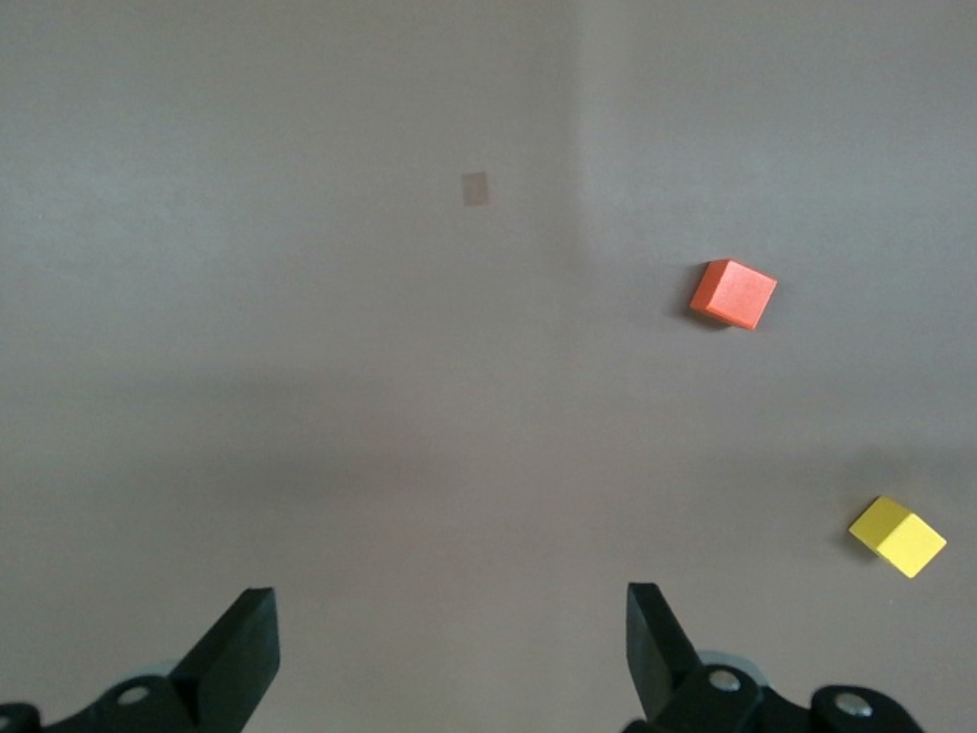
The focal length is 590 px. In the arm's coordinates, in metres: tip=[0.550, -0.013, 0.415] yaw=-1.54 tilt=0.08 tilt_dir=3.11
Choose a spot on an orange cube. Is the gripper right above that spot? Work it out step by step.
Orange cube: at (733, 295)
Going straight down, the gripper lands at: (484, 365)
Offset right in the image: about 0.223 m
Offset up in the image: about 0.066 m
Image right, in the arm's axes = (cos(yaw), sin(yaw)) = (cos(-1.54), sin(-1.54)) = (0.031, -1.000)
Image up, in the arm's axes = (-sin(yaw), cos(yaw)) = (1.000, 0.031)
Move = offset right * image right + offset up * image up = 0.223 * (0.031, -1.000) + 0.066 * (1.000, 0.031) = (0.073, -0.221) m
Target = tip + move = (0.550, -0.013) + (0.073, -0.221) = (0.623, -0.234) m
Length of the move = sqrt(0.073^2 + (-0.221)^2) = 0.233 m
Lined up (within 0.02 m)? 0.233 >= 0.02, so no
